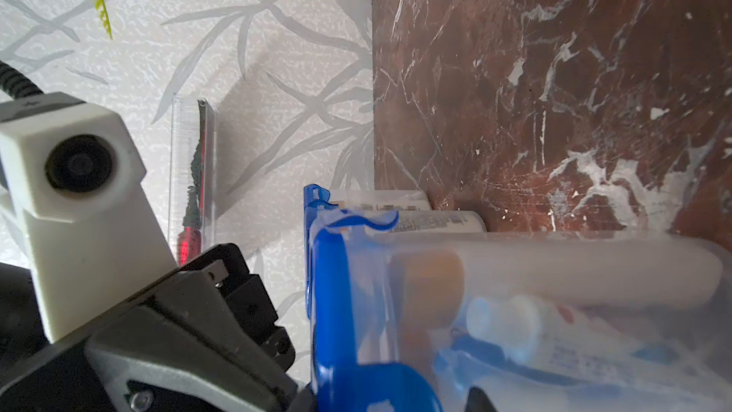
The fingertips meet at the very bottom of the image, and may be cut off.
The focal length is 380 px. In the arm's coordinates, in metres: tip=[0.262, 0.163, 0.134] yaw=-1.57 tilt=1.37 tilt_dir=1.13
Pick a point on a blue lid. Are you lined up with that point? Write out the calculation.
Blue lid: pixel (379, 407)
Going straight down, the gripper lands at: (528, 385)
Error right in the picture ≈ 0.008 m, after correcting for the viewing angle (in raw pixels, the point is left of the landing spot)
Error up in the picture ≈ 0.003 m
Picture right, in the arm's axes = (cos(yaw), sin(yaw)) = (cos(-1.57), sin(-1.57)) = (0.001, -1.000)
Picture up, in the arm's axes = (-sin(yaw), cos(yaw)) = (1.000, 0.001)
Move = error right × picture right + error up × picture up = 0.008 × (0.001, -1.000) + 0.003 × (1.000, 0.001) = (0.003, -0.008) m
Goal = tip + move = (0.262, 0.163) + (0.003, -0.008) = (0.265, 0.155) m
Length of the move = √(0.003² + (-0.008)²) = 0.009 m
Lined up (within 0.02 m)? 0.009 < 0.02, so yes
